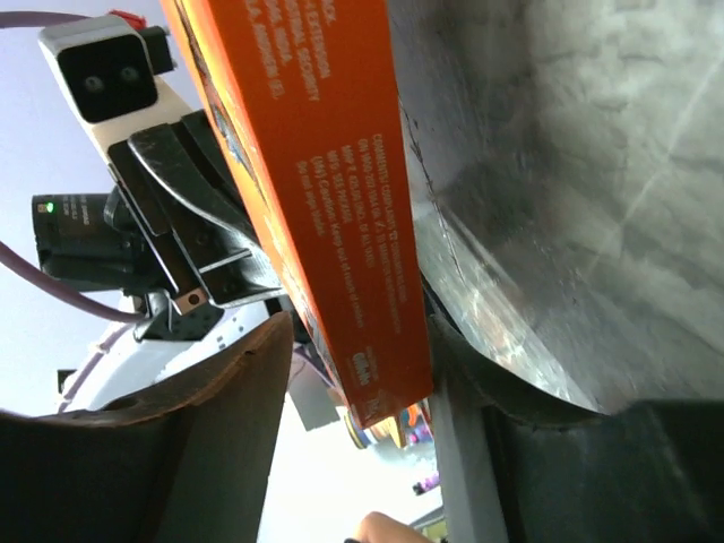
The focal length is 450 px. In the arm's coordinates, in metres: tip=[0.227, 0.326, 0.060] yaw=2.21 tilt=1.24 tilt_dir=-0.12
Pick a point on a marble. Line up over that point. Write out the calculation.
Marble: at (563, 119)
Spot straight below the gripper: (482, 260)
Offset right in the picture ≈ -0.025 m (measured parallel to the ground, though from here the point appears right of the landing spot)
Offset up in the picture ≈ 0.085 m
Picture right, in the arm's axes = (cos(yaw), sin(yaw)) = (cos(2.21), sin(2.21)) = (-0.597, 0.803)
Picture up, in the arm's axes = (-sin(yaw), cos(yaw)) = (-0.803, -0.597)
Move = offset right × picture right + offset up × picture up = -0.025 × (-0.597, 0.803) + 0.085 × (-0.803, -0.597) = (-0.053, -0.071) m
Goal = tip + move = (0.227, 0.326) + (-0.053, -0.071) = (0.174, 0.255) m
Length of the move = √((-0.053)² + (-0.071)²) = 0.089 m
Lined up to begin with (within 0.02 m)? 0.089 ≥ 0.02, so no
